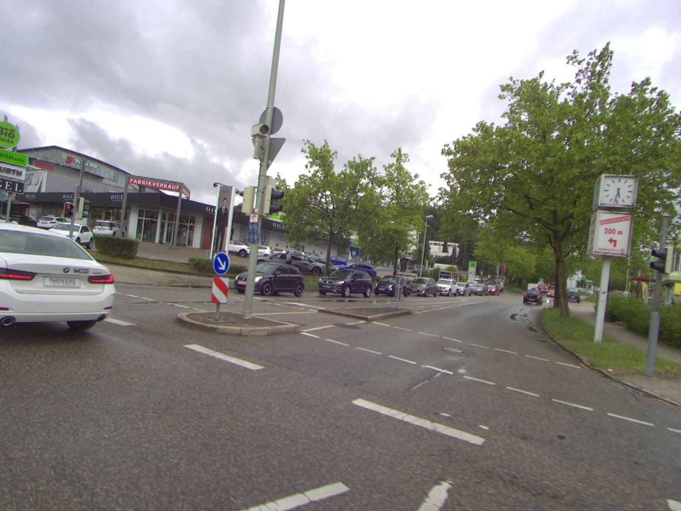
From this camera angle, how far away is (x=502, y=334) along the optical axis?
14547 millimetres

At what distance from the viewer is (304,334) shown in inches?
347

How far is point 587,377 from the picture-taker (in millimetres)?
8743

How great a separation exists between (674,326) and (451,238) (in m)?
11.0

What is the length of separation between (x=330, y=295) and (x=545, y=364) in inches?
642

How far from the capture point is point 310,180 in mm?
28248

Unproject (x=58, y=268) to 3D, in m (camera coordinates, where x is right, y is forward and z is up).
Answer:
(-3.37, 5.07, -0.15)

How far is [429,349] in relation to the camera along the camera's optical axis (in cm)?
935

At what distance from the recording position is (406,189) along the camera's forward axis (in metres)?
41.0

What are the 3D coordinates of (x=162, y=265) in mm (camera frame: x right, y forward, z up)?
(-10235, 24289, -543)

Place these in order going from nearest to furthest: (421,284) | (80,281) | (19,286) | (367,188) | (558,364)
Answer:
(19,286) < (80,281) < (558,364) < (367,188) < (421,284)

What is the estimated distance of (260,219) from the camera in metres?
8.99

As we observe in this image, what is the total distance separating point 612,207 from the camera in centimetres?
1308

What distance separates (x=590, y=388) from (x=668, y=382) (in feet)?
8.67

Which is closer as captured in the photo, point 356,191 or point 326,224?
point 326,224

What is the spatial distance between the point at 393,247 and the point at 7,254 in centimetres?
3630

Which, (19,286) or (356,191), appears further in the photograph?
(356,191)

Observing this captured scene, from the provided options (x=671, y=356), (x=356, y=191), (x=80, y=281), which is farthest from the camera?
(x=356, y=191)

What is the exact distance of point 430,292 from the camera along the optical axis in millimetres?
36401

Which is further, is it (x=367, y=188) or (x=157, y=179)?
(x=157, y=179)

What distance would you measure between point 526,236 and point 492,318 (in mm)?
13482

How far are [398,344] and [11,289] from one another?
685 centimetres

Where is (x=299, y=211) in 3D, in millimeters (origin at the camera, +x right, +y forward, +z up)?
(-2833, 28988, 2914)
